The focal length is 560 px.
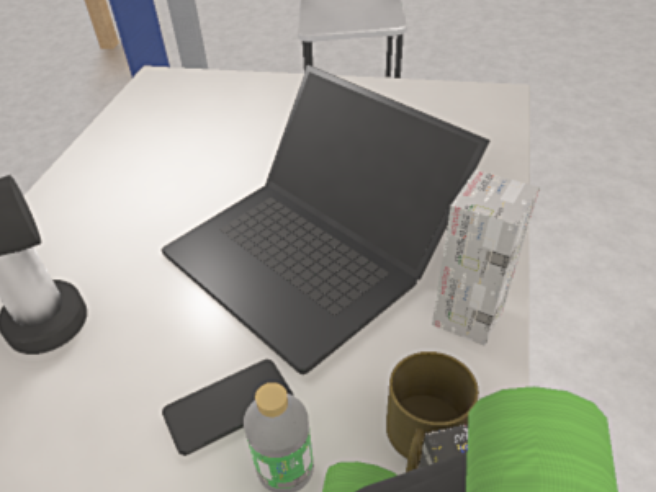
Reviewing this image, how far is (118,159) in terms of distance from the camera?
3.577ft

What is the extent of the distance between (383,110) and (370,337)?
13.09 inches

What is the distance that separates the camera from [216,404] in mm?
670

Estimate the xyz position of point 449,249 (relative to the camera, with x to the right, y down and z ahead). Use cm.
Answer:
(13.8, 0.5, 66.4)

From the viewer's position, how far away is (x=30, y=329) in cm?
73.3

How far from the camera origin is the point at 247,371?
70.5cm

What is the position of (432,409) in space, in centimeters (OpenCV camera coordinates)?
(12.3, 19.4, 66.5)

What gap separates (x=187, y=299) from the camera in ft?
2.660

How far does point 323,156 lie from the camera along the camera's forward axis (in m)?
0.912

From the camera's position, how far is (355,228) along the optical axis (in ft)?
2.865

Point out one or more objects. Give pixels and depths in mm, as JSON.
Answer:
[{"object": "box", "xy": [481, 254], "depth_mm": 644}, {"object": "mug", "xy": [427, 398], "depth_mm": 676}, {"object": "bottle", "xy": [278, 440], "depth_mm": 524}, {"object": "laptop", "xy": [332, 219], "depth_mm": 900}]

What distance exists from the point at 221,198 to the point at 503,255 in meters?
0.525

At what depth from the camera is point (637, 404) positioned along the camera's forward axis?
1.585 m
